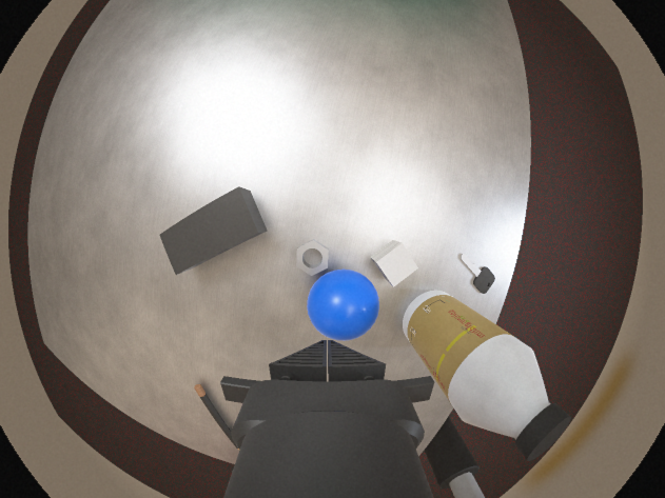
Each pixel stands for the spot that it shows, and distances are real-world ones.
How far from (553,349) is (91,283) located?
2.557 metres

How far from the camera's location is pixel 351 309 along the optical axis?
152mm

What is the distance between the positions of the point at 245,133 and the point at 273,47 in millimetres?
105

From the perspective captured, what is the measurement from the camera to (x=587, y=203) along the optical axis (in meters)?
1.060

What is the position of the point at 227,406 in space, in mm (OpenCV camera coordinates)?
(-131, 196, 223)

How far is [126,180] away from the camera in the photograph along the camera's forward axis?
184 millimetres

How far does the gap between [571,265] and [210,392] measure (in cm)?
217.9

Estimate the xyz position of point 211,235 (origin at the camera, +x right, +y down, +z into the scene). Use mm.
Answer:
(-96, -11, 168)

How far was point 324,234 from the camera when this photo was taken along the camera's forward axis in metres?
0.201

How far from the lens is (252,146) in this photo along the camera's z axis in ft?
0.618

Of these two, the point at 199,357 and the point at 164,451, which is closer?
the point at 199,357

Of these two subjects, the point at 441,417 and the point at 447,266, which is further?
the point at 441,417

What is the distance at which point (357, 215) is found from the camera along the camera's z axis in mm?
200

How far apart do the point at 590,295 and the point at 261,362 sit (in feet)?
8.776

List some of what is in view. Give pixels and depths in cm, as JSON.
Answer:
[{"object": "bottle", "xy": [484, 372], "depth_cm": 9.4}, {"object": "ball", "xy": [343, 304], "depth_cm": 15.2}, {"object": "block", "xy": [213, 230], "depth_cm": 16.8}, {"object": "pencil", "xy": [214, 412], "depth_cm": 21.6}, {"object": "key", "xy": [481, 275], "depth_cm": 20.9}, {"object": "cube", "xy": [394, 262], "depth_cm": 18.0}]

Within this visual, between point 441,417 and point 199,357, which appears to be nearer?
point 199,357

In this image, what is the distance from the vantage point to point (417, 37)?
0.575 feet

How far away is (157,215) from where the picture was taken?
0.192 meters
